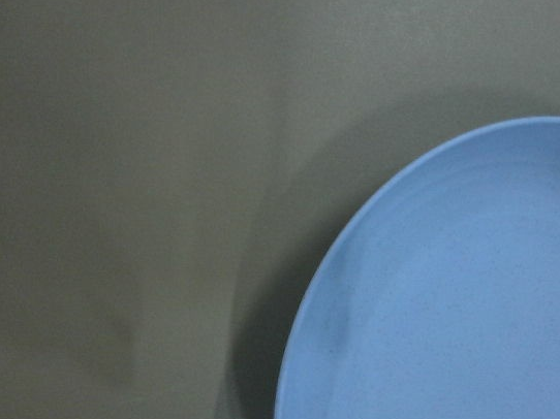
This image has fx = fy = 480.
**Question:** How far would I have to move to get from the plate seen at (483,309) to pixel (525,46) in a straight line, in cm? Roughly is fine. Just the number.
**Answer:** 12

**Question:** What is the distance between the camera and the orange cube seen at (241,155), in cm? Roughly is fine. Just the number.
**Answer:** no orange cube in this image

